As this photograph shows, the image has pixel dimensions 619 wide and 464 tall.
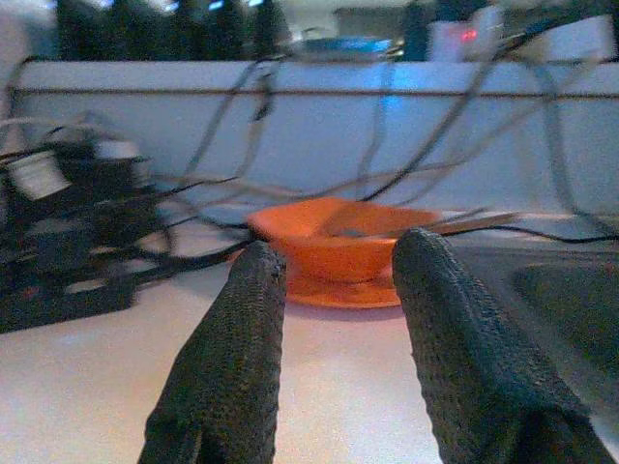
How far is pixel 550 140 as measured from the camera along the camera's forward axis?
0.520 metres

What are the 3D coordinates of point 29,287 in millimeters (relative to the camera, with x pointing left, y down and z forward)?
(217, 39, 300)

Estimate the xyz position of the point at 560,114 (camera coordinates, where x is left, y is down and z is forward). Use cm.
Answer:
(-32.7, -16.2, 51.1)

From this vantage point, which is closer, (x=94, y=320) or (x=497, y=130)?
(x=94, y=320)

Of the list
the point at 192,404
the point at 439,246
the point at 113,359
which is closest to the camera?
the point at 192,404

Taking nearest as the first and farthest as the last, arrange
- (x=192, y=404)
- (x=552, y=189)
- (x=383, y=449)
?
(x=192, y=404) < (x=383, y=449) < (x=552, y=189)

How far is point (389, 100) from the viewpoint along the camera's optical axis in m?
0.523

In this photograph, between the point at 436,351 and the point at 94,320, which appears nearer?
the point at 436,351

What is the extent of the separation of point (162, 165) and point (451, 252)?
55.6 centimetres

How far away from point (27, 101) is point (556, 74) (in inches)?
28.61

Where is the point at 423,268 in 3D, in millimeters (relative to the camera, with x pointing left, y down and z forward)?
(-24, 7, 85)

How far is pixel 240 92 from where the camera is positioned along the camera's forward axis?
20.74 inches

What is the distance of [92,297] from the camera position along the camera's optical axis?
1.052 feet

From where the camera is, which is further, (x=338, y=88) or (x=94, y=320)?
(x=338, y=88)

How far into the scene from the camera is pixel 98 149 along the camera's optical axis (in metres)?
0.495

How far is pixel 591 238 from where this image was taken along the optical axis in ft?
1.791

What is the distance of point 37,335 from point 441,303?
0.330 m

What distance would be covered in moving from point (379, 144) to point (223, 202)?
23.8 cm

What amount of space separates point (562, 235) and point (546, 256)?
7.5 cm

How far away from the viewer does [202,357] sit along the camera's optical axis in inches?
2.52

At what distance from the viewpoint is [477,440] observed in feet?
0.196

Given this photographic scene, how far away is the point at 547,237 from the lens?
1.802 ft

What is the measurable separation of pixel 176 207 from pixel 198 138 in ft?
0.342
